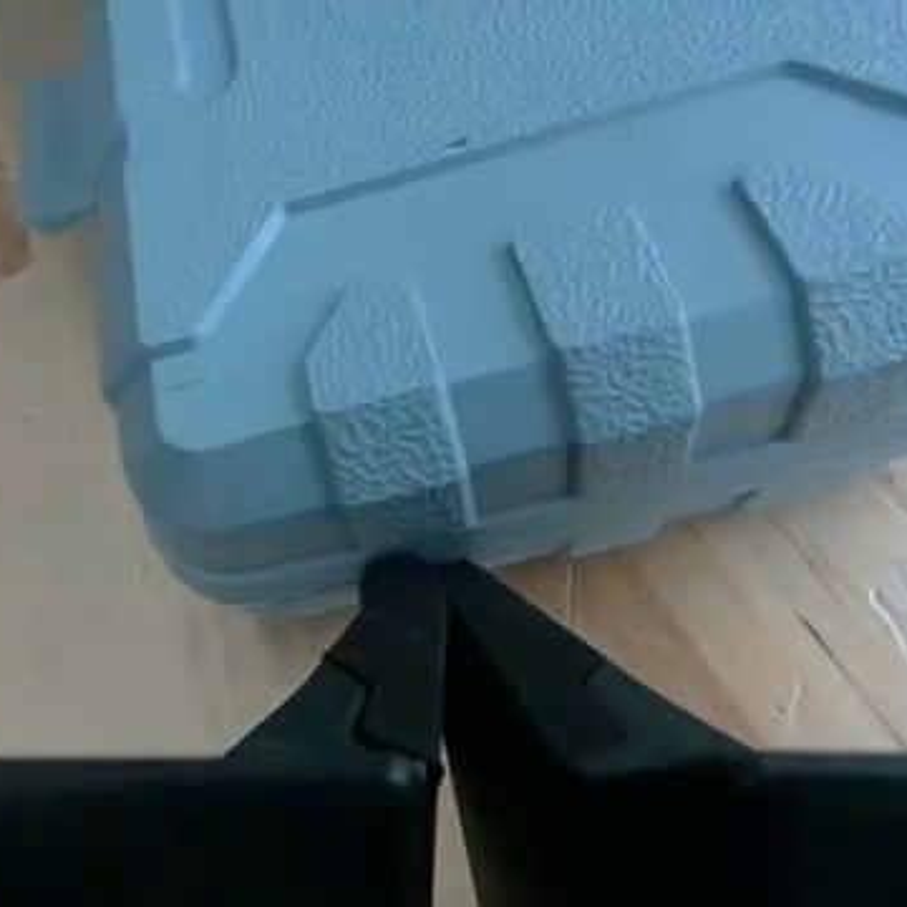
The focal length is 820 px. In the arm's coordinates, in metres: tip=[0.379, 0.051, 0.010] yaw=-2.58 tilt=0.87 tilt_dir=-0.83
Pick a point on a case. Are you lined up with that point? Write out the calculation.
Case: pixel (570, 228)
Where the gripper would land if lowered straight down: (445, 595)
Offset right in the picture ≈ 0.019 m
Offset up in the picture ≈ 0.036 m
Picture right, in the arm's axes = (cos(yaw), sin(yaw)) = (cos(-2.58), sin(-2.58)) = (-0.846, -0.533)
Picture up, in the arm's axes = (-sin(yaw), cos(yaw)) = (0.533, -0.846)
Move = offset right × picture right + offset up × picture up = 0.019 × (-0.846, -0.533) + 0.036 × (0.533, -0.846) = (0.003, -0.041) m
New position = tip + move = (0.379, 0.051) + (0.003, -0.041) = (0.382, 0.010) m
Length of the move = √(0.003² + (-0.041)²) = 0.041 m
Lined up (within 0.02 m)? 0.041 ≥ 0.02, so no
